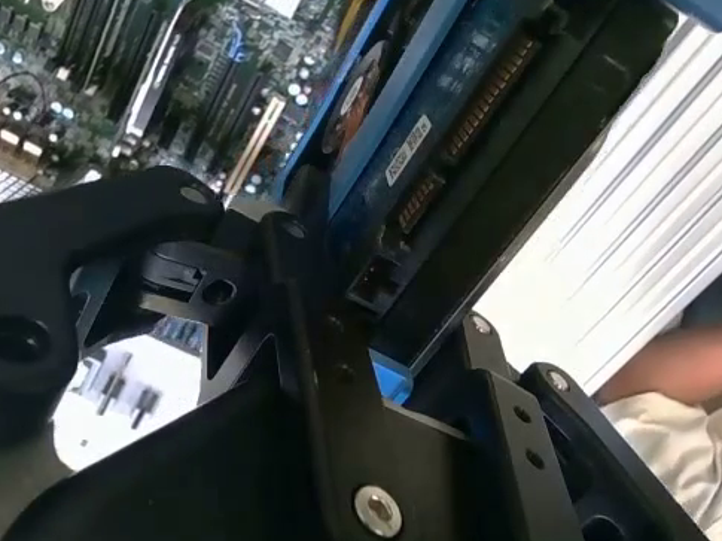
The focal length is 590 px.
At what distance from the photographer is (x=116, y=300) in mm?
97

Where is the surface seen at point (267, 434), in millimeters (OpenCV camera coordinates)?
(-12, 21, 77)

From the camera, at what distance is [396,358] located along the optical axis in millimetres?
118

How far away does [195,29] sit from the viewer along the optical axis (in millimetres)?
394

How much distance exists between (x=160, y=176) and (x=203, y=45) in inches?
13.30

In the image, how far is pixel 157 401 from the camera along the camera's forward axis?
0.60 metres

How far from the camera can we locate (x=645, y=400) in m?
0.72

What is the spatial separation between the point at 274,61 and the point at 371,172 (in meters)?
0.32

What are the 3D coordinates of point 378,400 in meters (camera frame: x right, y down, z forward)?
(0.002, 0.018, 0.082)

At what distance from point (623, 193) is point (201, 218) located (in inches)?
17.89

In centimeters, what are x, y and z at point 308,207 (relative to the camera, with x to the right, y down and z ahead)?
(-1.2, -1.4, 13.0)

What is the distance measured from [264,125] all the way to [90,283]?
34.9cm

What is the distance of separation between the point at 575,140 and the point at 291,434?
6.4 cm

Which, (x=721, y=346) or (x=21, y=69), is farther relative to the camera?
(x=721, y=346)

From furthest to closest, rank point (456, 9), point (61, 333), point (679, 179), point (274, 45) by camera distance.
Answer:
1. point (679, 179)
2. point (274, 45)
3. point (456, 9)
4. point (61, 333)

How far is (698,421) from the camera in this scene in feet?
2.30

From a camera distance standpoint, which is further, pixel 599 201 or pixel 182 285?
pixel 599 201

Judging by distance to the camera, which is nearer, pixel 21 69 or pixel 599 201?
pixel 21 69

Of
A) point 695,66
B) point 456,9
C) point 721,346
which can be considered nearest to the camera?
point 456,9

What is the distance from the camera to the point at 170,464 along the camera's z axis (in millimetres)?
67

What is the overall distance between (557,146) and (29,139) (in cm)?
44.3

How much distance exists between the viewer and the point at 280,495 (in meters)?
0.07

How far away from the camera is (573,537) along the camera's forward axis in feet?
0.25
